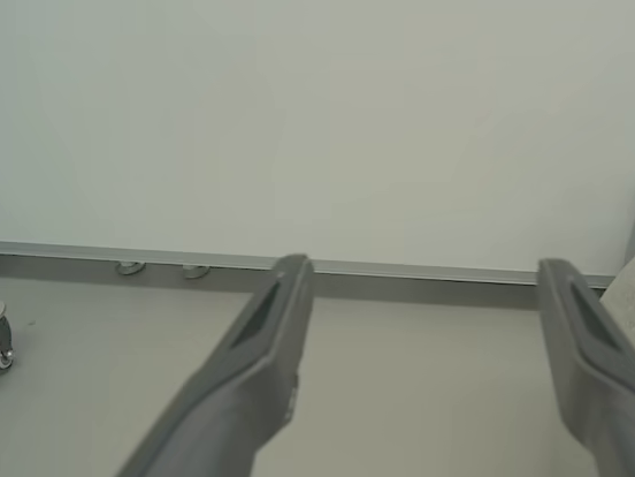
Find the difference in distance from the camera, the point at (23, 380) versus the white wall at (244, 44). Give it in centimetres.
14.2
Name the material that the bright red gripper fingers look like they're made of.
The gripper fingers are grey rather than bright red, and they look like plastic or rubber.
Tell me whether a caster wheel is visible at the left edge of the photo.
Yes, part of a caster wheel is visible at the left edge.
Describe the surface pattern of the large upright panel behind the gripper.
It is plain and smooth, with no visible pattern.
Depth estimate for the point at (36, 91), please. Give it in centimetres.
64.5
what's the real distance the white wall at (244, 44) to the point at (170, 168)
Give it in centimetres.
17.9
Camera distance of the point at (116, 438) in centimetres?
62.3
